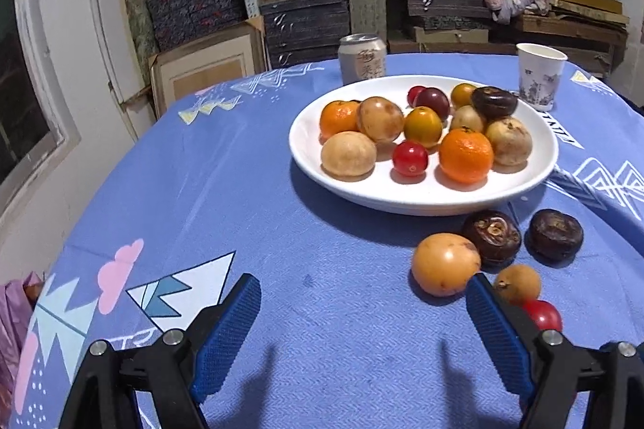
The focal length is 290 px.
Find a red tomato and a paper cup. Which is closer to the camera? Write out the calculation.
Red tomato: pixel (410, 156), depth ~ 22.7 cm
Paper cup: pixel (542, 64), depth ~ 29.4 cm
Comparison: 22.7 < 29.4
Closer: red tomato
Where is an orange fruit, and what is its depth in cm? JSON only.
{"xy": [465, 152], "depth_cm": 21.0}
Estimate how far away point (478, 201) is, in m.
0.172
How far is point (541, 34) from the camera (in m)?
1.012
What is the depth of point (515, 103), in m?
0.231
